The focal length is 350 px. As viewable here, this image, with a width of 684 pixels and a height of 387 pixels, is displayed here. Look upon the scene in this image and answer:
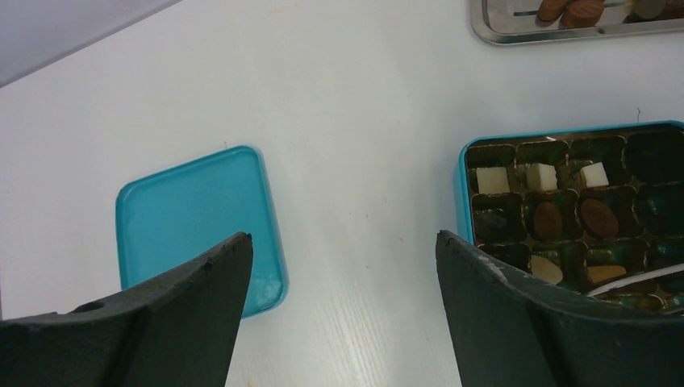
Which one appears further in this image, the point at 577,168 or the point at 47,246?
the point at 47,246

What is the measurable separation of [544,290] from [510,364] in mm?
19

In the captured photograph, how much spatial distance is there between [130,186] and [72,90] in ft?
0.620

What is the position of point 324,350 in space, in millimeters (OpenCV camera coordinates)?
(-22, 152, 339)

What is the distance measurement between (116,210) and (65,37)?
0.282 m

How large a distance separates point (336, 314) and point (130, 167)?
1.029ft

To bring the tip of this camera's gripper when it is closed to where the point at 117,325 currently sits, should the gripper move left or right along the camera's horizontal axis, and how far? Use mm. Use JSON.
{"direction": "left", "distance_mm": 39}

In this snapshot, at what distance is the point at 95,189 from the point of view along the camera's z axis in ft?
1.423

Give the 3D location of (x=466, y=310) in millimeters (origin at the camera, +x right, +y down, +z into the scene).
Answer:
(38, 37, 110)

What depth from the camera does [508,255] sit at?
0.300m

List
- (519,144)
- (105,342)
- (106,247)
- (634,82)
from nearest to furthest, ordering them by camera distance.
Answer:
(105,342)
(519,144)
(634,82)
(106,247)

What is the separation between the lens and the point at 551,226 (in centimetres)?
30.4

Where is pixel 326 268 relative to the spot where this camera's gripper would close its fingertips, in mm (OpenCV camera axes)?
(-20, 57, 207)

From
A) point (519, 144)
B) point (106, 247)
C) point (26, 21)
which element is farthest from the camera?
point (26, 21)

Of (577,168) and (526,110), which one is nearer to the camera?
(577,168)

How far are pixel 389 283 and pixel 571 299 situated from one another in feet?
0.892

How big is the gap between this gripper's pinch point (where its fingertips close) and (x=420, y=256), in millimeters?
211

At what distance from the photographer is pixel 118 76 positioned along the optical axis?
1.542ft

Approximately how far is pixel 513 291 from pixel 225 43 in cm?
46.9

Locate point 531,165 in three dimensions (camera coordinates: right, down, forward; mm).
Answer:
(169, -26, 317)

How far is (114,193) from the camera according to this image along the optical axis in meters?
0.427

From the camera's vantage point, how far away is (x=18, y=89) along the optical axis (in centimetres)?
50.0

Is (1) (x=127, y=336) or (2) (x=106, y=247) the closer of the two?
(1) (x=127, y=336)

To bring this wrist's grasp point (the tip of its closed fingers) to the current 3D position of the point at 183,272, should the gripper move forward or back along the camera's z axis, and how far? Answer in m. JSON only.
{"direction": "back", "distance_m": 0.051}

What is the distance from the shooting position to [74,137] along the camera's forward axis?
0.460 meters

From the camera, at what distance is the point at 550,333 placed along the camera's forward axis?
6.5cm

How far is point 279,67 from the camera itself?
0.424 m
